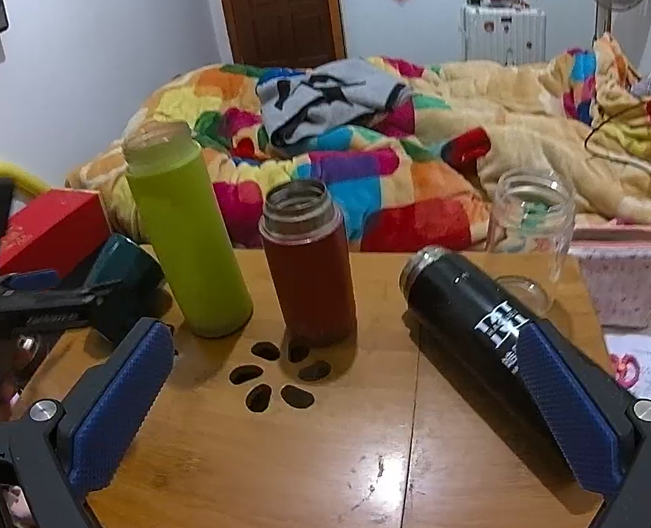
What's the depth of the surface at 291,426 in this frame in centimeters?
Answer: Approximately 27.9 cm
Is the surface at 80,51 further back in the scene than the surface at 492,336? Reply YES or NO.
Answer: YES
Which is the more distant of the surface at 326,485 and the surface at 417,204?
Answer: The surface at 417,204
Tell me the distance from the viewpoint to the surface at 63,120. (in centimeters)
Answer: Approximately 138.7 cm
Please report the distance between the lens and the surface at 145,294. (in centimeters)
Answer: Approximately 37.4 cm
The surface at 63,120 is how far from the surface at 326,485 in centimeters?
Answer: Approximately 175.3 cm
